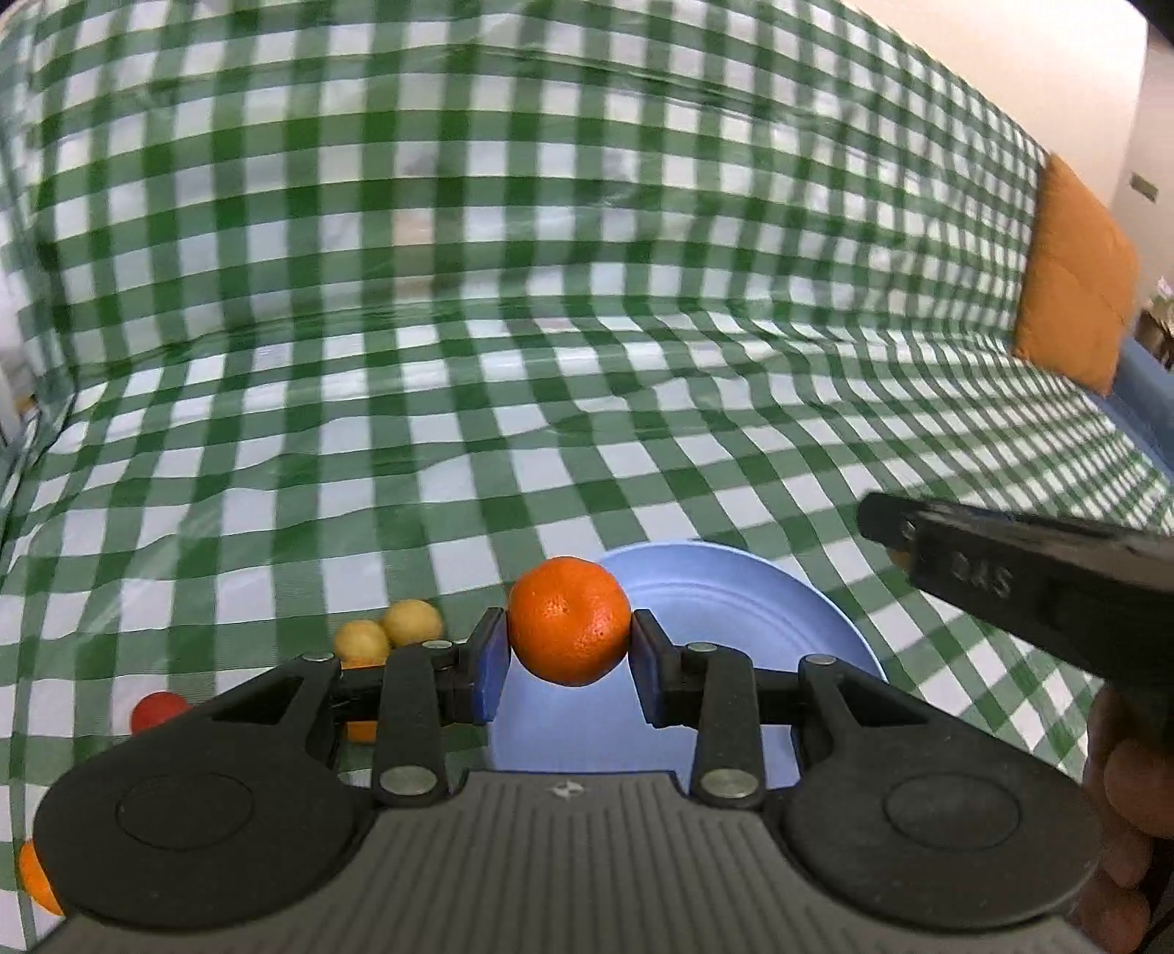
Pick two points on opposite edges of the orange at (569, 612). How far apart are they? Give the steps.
True size ≈ 3.5 cm
Endpoints: (569, 557), (569, 685)
Size in pixels = 685 − 557 = 128 px
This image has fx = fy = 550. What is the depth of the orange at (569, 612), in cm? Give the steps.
Distance from the camera = focal length × true size / size in pixels = 550 × 3.5 / 128 = 15.0 cm
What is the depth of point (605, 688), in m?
0.244
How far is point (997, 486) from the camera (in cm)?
43.4
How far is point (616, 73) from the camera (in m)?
0.378
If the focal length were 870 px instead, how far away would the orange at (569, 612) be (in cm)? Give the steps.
Distance from the camera = focal length × true size / size in pixels = 870 × 3.5 / 128 = 23.8 cm
